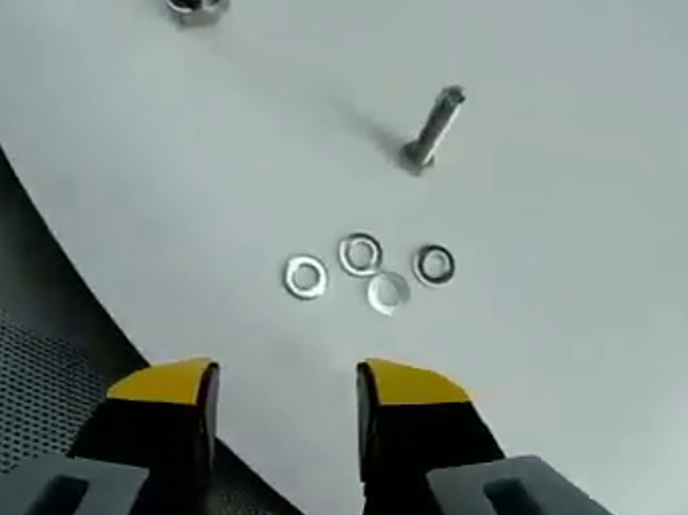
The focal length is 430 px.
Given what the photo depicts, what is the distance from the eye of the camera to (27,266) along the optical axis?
0.18 meters

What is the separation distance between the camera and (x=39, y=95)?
0.620 feet

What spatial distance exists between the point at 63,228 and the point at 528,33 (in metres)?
0.30

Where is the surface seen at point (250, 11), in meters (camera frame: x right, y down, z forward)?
(-0.051, -0.142, 0.212)

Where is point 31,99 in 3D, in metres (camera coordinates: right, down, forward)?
(-0.183, -0.087, 0.188)

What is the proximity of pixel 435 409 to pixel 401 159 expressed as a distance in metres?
0.14

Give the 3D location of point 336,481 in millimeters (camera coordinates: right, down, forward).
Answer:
(1, 100, 171)

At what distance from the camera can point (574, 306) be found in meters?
0.20

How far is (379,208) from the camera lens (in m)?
0.20

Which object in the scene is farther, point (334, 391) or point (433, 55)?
point (433, 55)

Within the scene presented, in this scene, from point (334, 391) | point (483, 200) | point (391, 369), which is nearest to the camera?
point (391, 369)

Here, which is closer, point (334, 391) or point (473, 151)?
point (334, 391)

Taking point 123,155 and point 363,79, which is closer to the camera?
point 123,155

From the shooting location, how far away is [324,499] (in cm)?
16.8

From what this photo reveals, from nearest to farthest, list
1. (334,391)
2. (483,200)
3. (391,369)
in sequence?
(391,369), (334,391), (483,200)

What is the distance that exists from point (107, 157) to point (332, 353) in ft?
0.48

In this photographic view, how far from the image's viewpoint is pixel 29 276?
18.0 cm

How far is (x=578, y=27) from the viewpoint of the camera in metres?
0.24

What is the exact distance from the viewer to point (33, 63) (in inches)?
7.58

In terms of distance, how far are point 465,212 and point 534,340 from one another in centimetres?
7.2

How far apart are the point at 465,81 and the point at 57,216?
230 mm

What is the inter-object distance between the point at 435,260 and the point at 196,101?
142 mm

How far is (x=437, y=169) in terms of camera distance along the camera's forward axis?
203 millimetres
